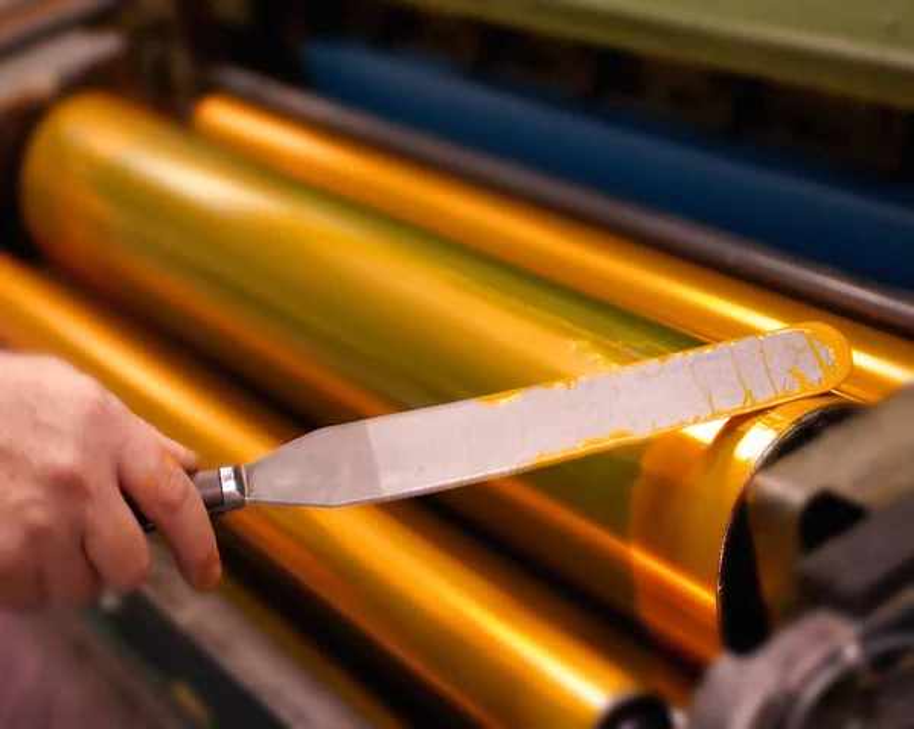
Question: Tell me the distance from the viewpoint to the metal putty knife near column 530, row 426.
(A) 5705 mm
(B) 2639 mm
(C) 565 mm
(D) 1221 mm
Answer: (C)

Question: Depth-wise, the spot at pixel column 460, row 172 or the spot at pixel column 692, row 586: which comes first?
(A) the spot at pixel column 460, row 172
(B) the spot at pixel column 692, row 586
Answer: (B)

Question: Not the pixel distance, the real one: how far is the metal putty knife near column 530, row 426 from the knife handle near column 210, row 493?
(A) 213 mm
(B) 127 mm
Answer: (B)

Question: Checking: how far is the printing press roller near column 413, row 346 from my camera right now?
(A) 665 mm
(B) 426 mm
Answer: (A)

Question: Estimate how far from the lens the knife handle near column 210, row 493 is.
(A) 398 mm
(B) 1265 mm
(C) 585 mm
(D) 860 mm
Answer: (C)

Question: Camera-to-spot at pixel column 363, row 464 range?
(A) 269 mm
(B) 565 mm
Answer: (B)

